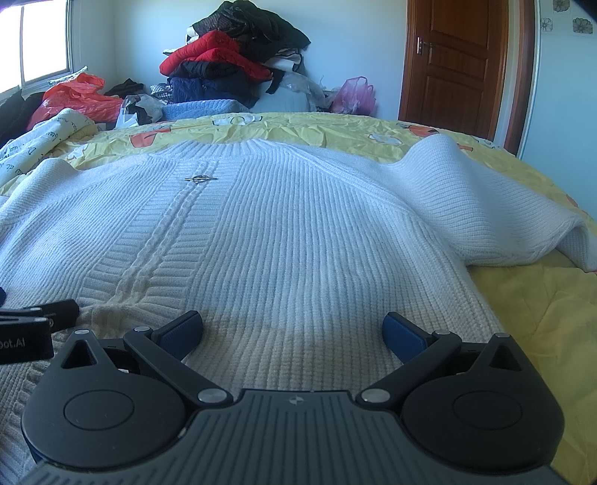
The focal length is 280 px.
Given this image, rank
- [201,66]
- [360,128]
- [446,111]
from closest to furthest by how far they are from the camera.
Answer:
[360,128] < [201,66] < [446,111]

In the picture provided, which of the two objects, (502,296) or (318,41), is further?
(318,41)

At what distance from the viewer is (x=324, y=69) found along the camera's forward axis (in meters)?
1.991

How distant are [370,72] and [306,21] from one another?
2.335 ft

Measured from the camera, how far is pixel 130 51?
191.1cm

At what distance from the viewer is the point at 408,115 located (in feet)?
6.787

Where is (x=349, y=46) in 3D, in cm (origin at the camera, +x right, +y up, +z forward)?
(43.9, 173.4, 184.1)

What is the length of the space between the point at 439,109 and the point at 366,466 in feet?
8.673

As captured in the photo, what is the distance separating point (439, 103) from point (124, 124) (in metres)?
2.377

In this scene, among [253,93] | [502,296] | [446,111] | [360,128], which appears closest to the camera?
[502,296]

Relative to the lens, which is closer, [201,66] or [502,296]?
[502,296]

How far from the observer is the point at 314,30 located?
1.786 m

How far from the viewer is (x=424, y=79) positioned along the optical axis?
1.856 meters

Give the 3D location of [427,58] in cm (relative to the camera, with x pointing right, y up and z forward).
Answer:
(109.5, 164.6, 174.3)

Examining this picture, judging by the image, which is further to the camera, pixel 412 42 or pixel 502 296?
pixel 412 42

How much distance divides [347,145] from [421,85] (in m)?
2.202

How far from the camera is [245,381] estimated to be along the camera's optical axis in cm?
10.6

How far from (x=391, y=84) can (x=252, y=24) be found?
1.262 meters

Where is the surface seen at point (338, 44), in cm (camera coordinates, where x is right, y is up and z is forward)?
(34.2, 175.3, 184.3)

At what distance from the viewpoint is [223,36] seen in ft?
4.241

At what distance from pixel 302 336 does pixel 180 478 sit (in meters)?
0.094

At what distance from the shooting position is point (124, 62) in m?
1.989

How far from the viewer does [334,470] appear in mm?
37
